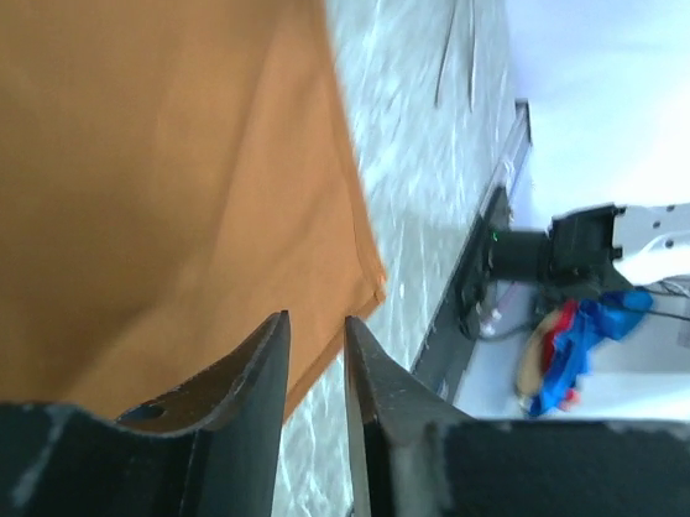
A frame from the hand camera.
[INFO] d(point [468, 478], point [252, 345]) (inches): 3.4
[INFO] point [327, 478] to point [468, 478] depth separation (inches): 10.6
[INFO] straight-line distance point [327, 478] to point [617, 354] (inches): 35.0
[INFO] distance camera to point [540, 88] (inches): 27.7
[INFO] point [500, 339] behind point [440, 318] (depth) (inches): 9.0
[INFO] point [617, 354] camera depth (inches): 38.8
